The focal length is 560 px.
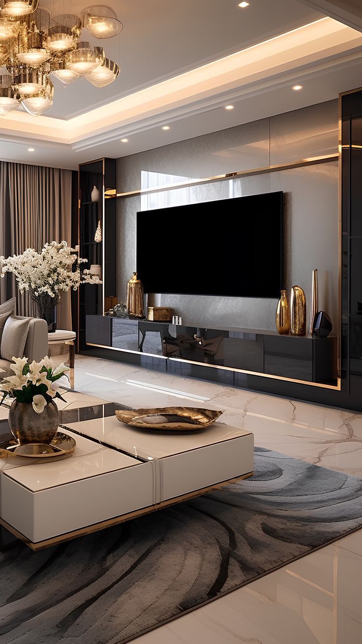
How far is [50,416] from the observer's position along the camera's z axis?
86.1 inches

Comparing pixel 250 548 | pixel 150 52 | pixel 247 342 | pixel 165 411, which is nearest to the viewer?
pixel 250 548

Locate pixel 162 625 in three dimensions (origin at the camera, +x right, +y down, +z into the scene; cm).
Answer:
(-6, 90, 165)

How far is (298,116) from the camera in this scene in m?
4.89

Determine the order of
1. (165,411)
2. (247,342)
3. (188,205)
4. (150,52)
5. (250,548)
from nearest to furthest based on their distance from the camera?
(250,548), (165,411), (150,52), (247,342), (188,205)

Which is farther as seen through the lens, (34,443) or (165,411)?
(165,411)

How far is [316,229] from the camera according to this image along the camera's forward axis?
15.8ft

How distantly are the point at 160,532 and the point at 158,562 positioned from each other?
0.24 metres

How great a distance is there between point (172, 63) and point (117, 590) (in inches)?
156

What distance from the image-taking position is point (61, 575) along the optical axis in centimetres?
191

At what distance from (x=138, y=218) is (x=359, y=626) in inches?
216

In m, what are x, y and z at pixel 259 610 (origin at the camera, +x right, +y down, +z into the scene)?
(0.24, 0.90, 1.73)

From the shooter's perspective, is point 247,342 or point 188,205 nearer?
point 247,342

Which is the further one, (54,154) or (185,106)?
(54,154)

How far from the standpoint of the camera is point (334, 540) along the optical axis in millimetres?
2178

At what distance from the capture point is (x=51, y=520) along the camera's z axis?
1.84m

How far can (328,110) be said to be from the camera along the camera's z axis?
15.3 feet

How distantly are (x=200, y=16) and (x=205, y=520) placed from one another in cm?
307

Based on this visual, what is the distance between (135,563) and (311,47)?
12.0 feet

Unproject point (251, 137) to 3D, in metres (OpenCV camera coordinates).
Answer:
(0.67, -1.76, 5.30)

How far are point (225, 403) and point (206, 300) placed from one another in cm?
169

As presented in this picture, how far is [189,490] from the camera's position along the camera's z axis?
2.22m

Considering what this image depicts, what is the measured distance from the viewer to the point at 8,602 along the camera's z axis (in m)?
1.74
